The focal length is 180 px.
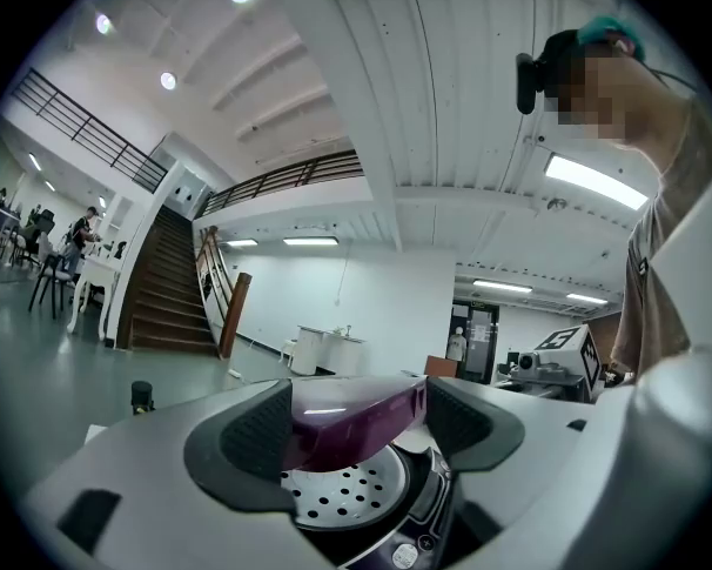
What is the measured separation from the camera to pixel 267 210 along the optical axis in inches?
107.54

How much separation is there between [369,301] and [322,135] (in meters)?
5.437

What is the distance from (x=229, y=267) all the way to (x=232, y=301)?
3189mm

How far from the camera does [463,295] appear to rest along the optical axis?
417.1 cm

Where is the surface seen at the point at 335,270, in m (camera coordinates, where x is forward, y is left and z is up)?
(3.459, 0.402, 0.277)

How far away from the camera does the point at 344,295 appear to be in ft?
10.610

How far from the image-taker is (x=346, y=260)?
345.5cm

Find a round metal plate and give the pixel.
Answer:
(336, 489)

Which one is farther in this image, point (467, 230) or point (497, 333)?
point (497, 333)

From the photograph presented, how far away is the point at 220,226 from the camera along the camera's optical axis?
346.0cm

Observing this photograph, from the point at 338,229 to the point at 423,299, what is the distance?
1977 millimetres

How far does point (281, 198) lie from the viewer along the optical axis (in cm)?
268.7

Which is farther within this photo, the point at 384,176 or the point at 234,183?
the point at 234,183

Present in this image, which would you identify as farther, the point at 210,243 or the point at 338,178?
the point at 210,243

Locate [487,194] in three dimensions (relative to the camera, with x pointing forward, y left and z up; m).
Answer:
(1.595, -1.440, 1.019)

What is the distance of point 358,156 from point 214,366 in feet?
9.321

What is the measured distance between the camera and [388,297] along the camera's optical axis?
2.966 metres

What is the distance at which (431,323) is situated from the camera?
262.6 cm
